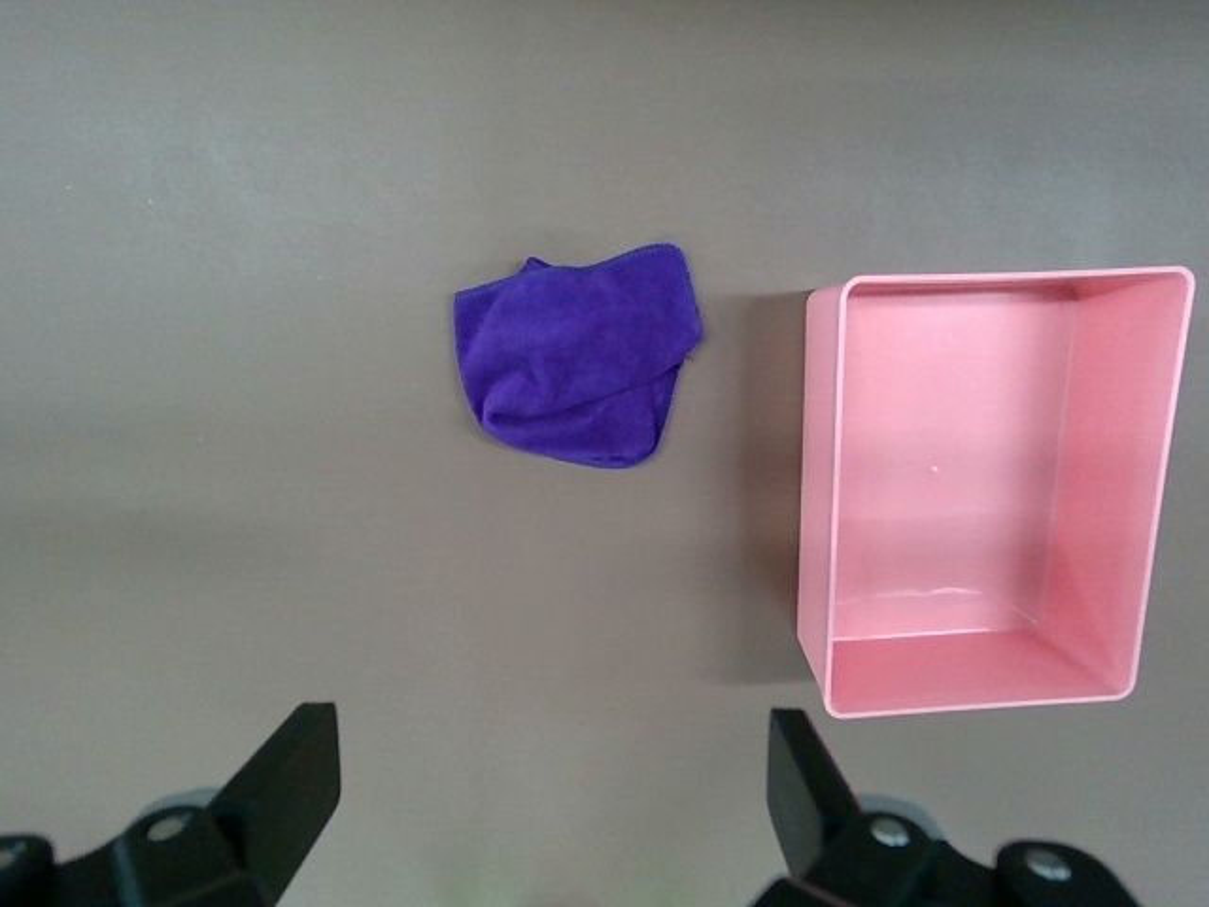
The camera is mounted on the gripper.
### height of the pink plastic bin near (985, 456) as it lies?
95 mm.

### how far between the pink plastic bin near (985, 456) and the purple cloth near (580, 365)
344 mm.

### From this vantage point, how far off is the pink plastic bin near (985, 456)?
603 mm.

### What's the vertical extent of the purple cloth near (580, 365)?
26 mm.

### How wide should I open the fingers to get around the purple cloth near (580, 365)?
175 mm.

